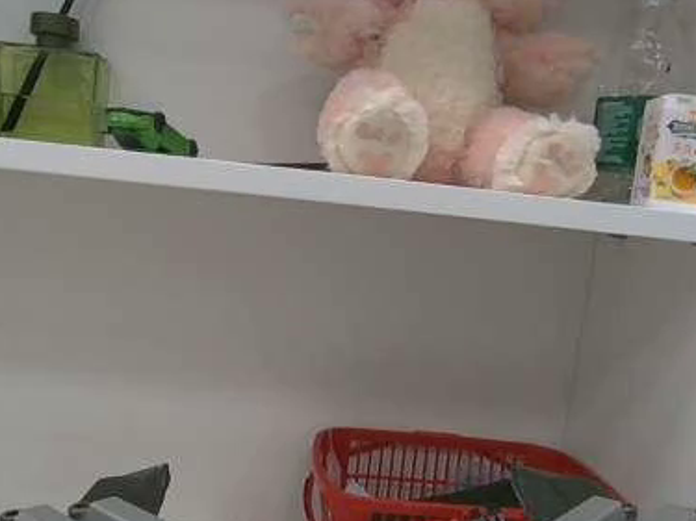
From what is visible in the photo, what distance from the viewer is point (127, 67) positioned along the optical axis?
0.659m

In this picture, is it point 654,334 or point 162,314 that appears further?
point 162,314

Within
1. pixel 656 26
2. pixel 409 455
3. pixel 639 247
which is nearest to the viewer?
pixel 656 26

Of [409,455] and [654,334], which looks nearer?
[654,334]

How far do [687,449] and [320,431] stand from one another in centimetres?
31.4

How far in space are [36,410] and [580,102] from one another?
56.2cm

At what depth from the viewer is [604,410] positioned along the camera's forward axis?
0.654m

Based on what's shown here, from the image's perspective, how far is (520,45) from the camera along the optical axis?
0.601 m

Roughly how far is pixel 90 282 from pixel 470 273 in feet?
1.184

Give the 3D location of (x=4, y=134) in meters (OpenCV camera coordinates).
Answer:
(-0.295, -0.108, 0.615)

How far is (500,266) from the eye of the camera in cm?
70.7

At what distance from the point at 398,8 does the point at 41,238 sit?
376mm

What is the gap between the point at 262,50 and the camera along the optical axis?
669 mm

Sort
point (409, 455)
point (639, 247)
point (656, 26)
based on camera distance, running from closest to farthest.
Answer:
point (656, 26), point (639, 247), point (409, 455)

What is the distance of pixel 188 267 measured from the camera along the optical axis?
677 millimetres

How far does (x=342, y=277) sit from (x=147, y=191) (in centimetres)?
19.8

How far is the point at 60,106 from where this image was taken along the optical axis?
2.030 ft

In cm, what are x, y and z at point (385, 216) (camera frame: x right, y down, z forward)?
(3.4, -4.1, 68.8)

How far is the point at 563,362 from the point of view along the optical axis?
72.2 centimetres

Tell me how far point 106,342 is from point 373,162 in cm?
34.2

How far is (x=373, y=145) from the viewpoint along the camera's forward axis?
18.82 inches

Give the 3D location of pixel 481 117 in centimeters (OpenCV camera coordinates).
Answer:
(10.0, -10.6, 55.9)
